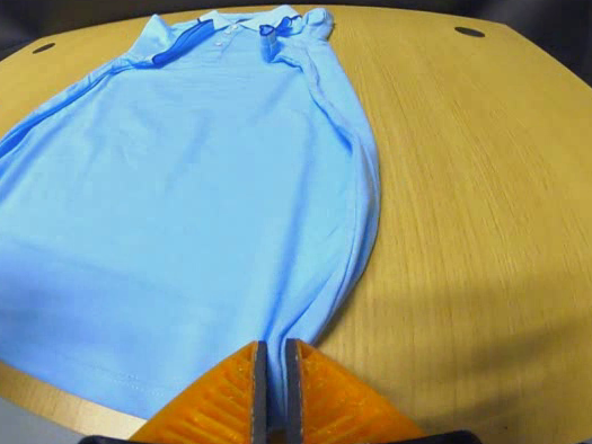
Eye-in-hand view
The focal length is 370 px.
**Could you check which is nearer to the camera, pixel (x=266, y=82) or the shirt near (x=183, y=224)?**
the shirt near (x=183, y=224)

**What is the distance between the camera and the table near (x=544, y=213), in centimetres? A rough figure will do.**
21 centimetres

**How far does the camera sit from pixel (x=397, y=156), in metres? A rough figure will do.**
0.25 metres

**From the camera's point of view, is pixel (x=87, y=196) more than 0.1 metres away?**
yes

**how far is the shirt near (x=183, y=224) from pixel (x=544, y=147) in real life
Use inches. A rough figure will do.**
12 inches

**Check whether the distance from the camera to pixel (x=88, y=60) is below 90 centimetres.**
yes

